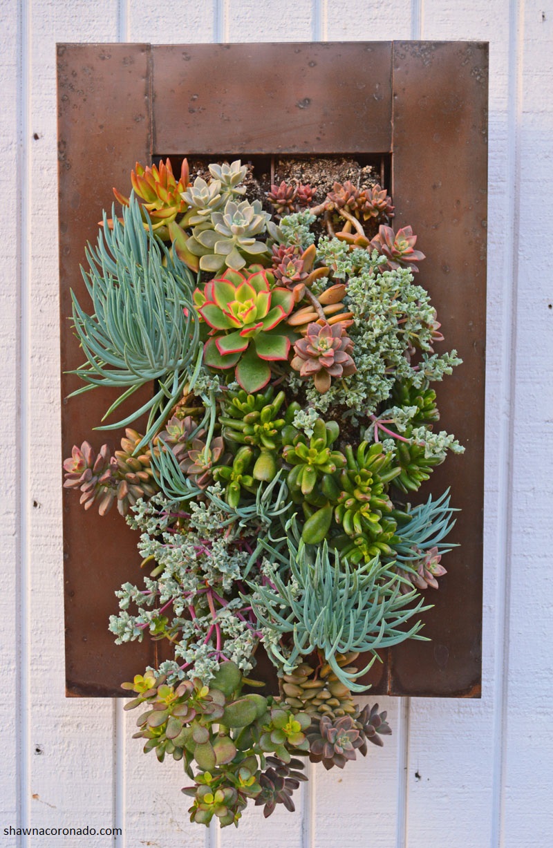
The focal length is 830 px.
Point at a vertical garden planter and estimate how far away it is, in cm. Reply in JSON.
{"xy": [272, 123], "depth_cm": 83.3}
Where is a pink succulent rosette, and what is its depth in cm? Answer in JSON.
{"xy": [323, 354], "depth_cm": 72.2}
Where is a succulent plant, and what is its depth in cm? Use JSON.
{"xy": [137, 321], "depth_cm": 73.2}
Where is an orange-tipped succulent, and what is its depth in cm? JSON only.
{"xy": [244, 325], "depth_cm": 74.9}
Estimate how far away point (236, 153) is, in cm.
83.5
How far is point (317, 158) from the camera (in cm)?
85.2
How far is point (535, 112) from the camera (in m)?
0.938
